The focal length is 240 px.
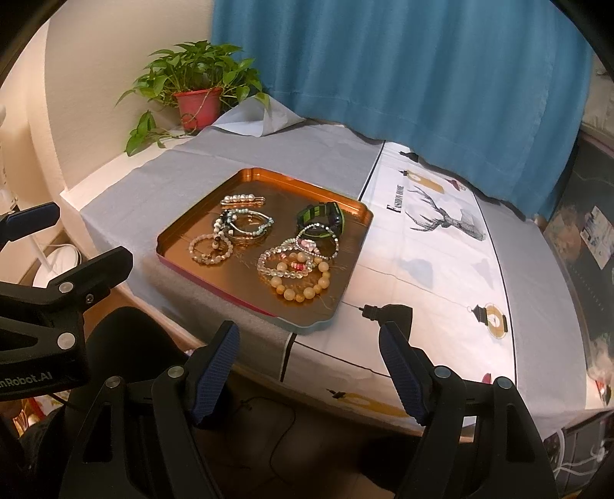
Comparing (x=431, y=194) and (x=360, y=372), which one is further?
(x=431, y=194)

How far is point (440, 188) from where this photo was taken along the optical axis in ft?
1.775

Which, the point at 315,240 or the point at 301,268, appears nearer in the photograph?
the point at 301,268

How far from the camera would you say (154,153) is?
498mm

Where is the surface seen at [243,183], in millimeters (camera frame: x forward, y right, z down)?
(415, -120, -143)

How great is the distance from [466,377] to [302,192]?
0.388m

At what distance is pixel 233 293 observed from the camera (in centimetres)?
25.8

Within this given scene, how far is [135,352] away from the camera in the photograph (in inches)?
8.03

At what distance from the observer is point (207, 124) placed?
0.580m

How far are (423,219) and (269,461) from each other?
745 mm

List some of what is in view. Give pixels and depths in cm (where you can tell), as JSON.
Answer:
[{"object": "copper tray", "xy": [184, 225], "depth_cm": 31.8}, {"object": "white deer-print runner", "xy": [441, 238], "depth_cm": 38.6}, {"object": "pink bead bracelet", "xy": [209, 249]}, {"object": "red pot", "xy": [197, 104], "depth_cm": 50.5}, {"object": "pearl hair clip", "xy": [242, 199], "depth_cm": 36.7}]

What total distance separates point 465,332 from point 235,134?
28.19 inches

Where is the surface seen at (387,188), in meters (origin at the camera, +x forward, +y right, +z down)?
(0.478, 0.172, -0.155)

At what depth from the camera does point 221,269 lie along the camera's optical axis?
0.913 ft

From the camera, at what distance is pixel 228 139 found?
1.867 ft

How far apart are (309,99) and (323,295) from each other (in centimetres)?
64.4

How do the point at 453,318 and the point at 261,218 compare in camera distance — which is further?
the point at 261,218

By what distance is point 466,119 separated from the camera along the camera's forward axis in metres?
0.461
